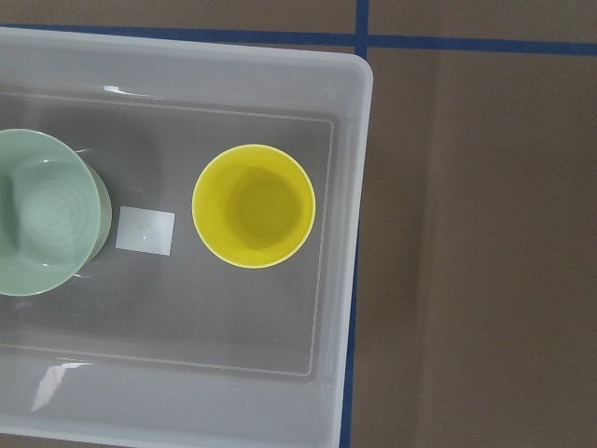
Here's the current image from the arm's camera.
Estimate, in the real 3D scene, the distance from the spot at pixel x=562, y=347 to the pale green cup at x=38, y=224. 17.1 in
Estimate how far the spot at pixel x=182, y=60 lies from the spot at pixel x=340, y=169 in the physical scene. 5.7 in
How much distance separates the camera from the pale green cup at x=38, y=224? 13.9 in
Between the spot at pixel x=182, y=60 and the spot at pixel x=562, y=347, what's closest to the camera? the spot at pixel x=182, y=60
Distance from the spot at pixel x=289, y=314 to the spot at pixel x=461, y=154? 7.4 in
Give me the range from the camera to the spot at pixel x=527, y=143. 13.6 in
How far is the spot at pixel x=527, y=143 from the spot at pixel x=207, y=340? 11.9 in
